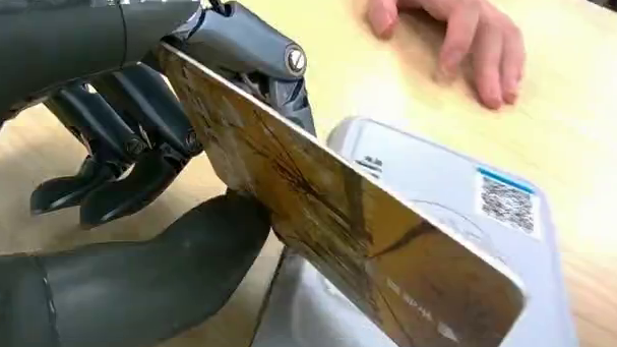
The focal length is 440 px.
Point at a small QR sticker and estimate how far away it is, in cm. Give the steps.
Location: (507, 201)
Endpoints: (477, 189), (538, 216)
Size in the image = sqrt((538 - 477)^2 + (216 - 189)^2) = 67 px
True size: about 2.4 cm
Distance = focal length * true size / size in the image = 440 * 2.4 / 67 = 15.8 cm
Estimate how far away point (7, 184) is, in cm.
16.4
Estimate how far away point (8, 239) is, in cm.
14.9
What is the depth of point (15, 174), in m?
0.168
